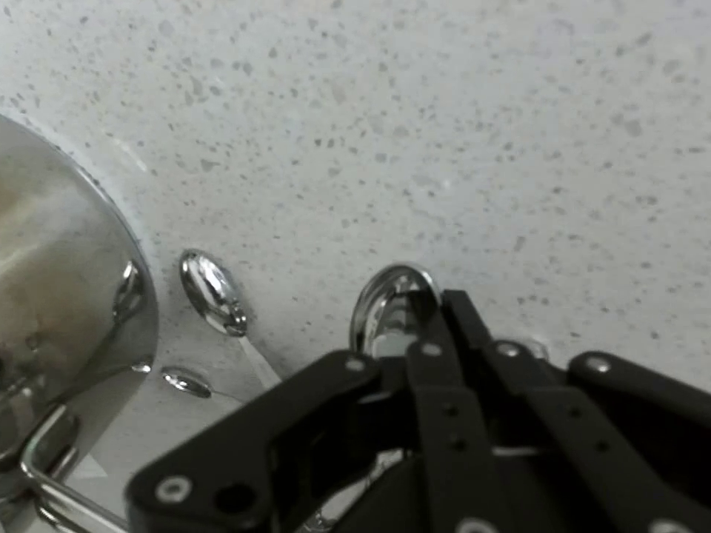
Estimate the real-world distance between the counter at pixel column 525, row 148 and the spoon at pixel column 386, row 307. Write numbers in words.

six centimetres

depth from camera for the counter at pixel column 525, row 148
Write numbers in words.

sixteen centimetres

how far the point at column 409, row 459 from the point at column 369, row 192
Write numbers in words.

eleven centimetres

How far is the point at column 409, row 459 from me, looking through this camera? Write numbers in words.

nine centimetres

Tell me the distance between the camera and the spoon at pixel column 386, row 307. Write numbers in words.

eighteen centimetres

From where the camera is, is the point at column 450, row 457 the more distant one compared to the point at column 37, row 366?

no

